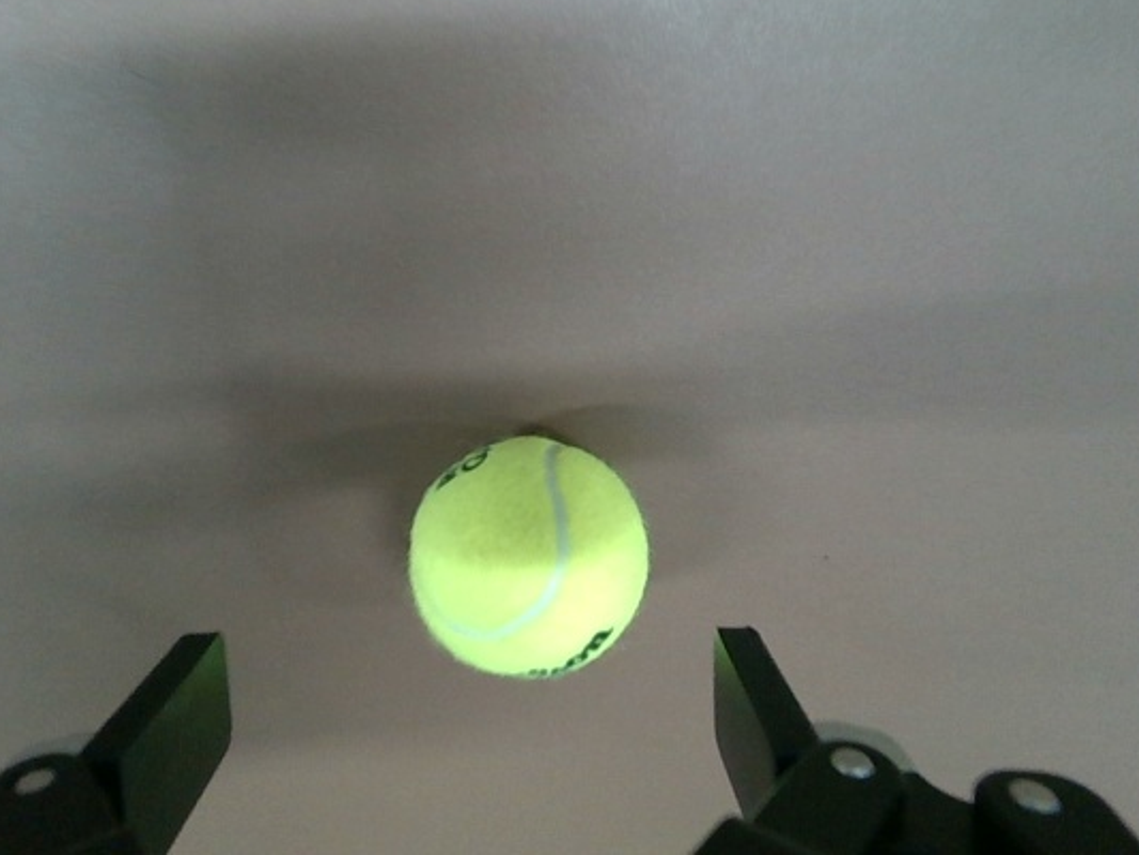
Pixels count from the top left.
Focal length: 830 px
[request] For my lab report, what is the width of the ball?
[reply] The ball is roughly 64 mm across.
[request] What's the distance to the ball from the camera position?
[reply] Looking through the camera, the ball is about 206 mm away.
